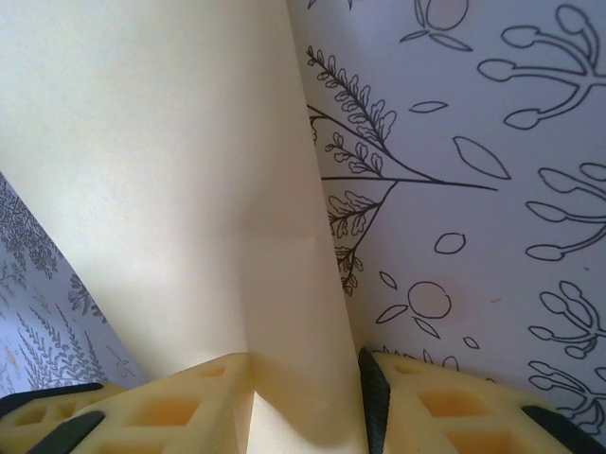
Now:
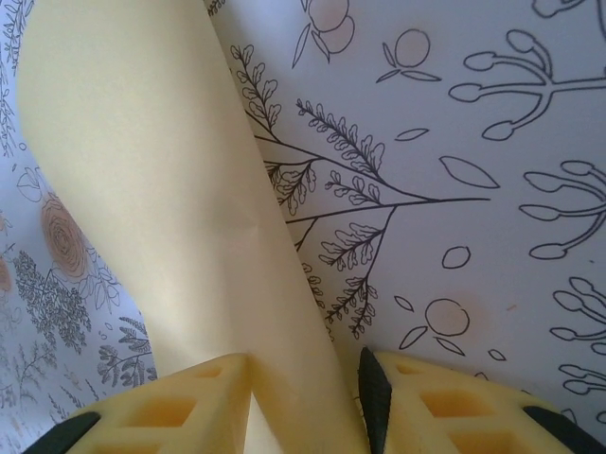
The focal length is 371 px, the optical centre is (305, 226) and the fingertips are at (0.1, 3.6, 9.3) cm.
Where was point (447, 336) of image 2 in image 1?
[426, 317]
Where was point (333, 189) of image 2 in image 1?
[334, 152]
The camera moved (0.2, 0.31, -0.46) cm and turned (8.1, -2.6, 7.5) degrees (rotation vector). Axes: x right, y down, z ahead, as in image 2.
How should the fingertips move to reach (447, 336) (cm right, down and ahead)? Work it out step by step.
In image 1: (426, 317)
Lens distortion: small
Corrected for the turn = (426, 317) rotated by (-8.1, 2.6, -7.5) degrees = (466, 358)
Shift in y = 358 − 336 = 22 px
Pixels from centre = 358 − 226 = 132 px
Depth = (focal length × move down − pixels from centre × move ahead) ÷ shift = (371 × 0.31 − 132 × (-0.46)) ÷ 22 = (115.01 − (-60.72)) ÷ 22 = 175.73 ÷ 22 = 8.0 cm
Right of the camera = (x − centre x) × depth ÷ focal length = (447 − 305) × 8.0 ÷ 371 = 3.1 cm
Down from the camera = (y − centre y) × depth ÷ focal length = (336 − 226) × 8.0 ÷ 371 = 2.4 cm
Offset = (right, down, depth) − fingertips = (3.1, 2.4, 8.0) − (0.1, 3.6, 9.3) = (3.0, -1.2, -1.3) cm
Between the fingers? maybe
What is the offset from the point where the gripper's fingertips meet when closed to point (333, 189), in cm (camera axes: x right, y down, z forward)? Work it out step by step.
In image 1: (334, 152)
Lens distortion: small
Corrected for the turn = (334, 152) rotated by (-8.1, 2.6, -7.5) degrees = (344, 201)
Shift in y = 201 − 189 = 12 px
Pixels from centre = 201 − 226 = -25 px
Depth = (focal length × move down − pixels from centre × move ahead) ÷ shift = (371 × 0.31 − (-25) × (-0.46)) ÷ 12 = (115.01 − 11.5) ÷ 12 = 103.51 ÷ 12 = 8.6 cm
Right of the camera = (x − centre x) × depth ÷ focal length = (333 − 305) × 8.6 ÷ 371 = 0.6 cm
Down from the camera = (y − centre y) × depth ÷ focal length = (189 − 226) × 8.6 ÷ 371 = -0.9 cm
Offset = (right, down, depth) − fingertips = (0.6, -0.9, 8.6) − (0.1, 3.6, 9.3) = (0.5, -4.5, -0.7) cm
Between the fingers? no
